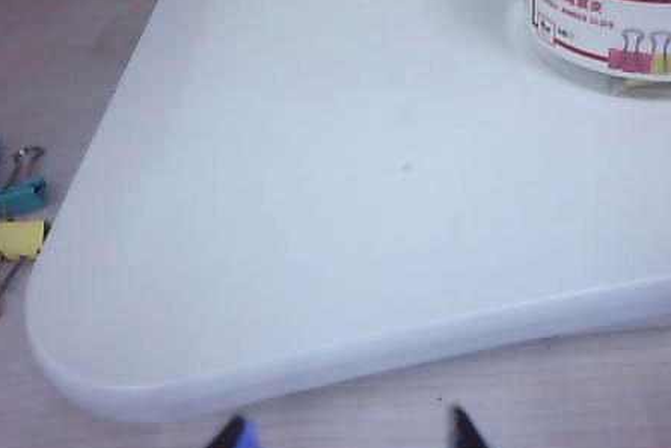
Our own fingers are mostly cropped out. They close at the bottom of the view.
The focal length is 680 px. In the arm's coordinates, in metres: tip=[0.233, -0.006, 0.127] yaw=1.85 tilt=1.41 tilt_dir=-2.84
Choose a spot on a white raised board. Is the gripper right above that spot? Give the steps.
White raised board: pixel (376, 187)
Spot straight below the gripper: below the picture
Offset right in the picture ≈ -0.013 m
Offset up in the picture ≈ 0.122 m
Picture right, in the arm's axes = (cos(yaw), sin(yaw)) = (cos(1.85), sin(1.85)) = (-0.276, 0.961)
Picture up, in the arm's axes = (-sin(yaw), cos(yaw)) = (-0.961, -0.276)
Move = offset right · picture right + offset up · picture up = -0.013 · (-0.276, 0.961) + 0.122 · (-0.961, -0.276) = (-0.114, -0.046) m
Goal = tip + move = (0.233, -0.006) + (-0.114, -0.046) = (0.119, -0.052) m
Distance to move = √((-0.114)² + (-0.046)²) = 0.123 m
Lined up (within 0.02 m)? 0.123 ≥ 0.02, so no
